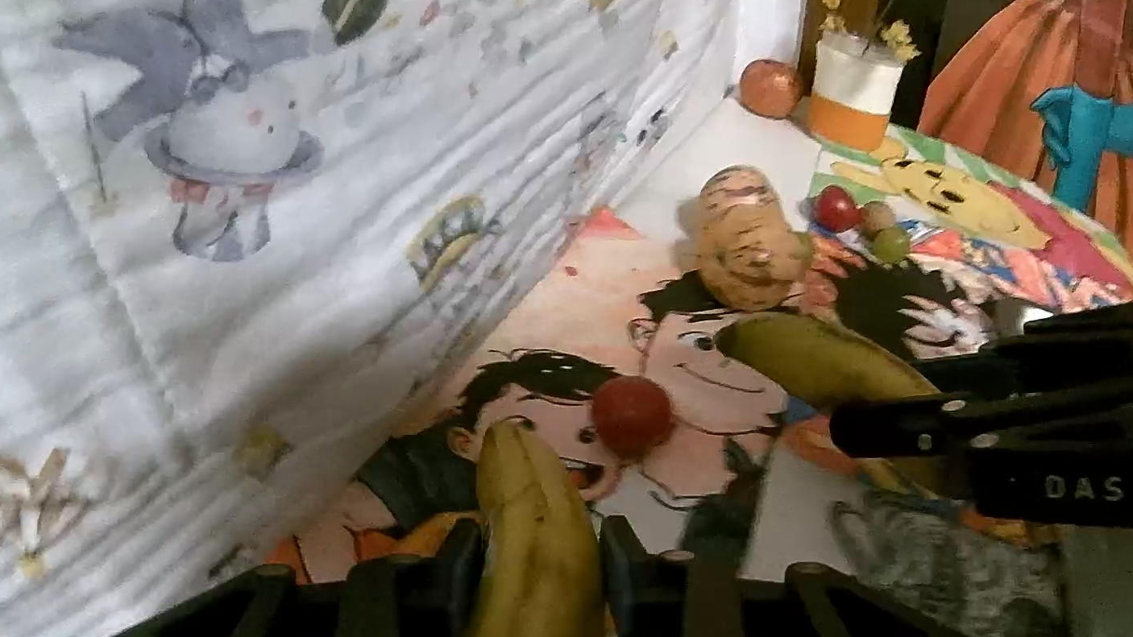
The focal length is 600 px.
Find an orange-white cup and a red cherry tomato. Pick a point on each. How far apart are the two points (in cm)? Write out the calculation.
Orange-white cup: pixel (853, 93), depth ≈ 44.3 cm
Red cherry tomato: pixel (629, 408), depth ≈ 21.9 cm
Offset across the image ≈ 37.4 cm
Depth offset = 44.3 − 21.9 = 22.4 cm
Total distance = √(offset across the image² + depth offset²) = √(37.4² + 22.4²) = 43.6 cm
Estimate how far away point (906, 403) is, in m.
0.153
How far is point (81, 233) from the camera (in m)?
0.079
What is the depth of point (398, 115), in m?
0.137
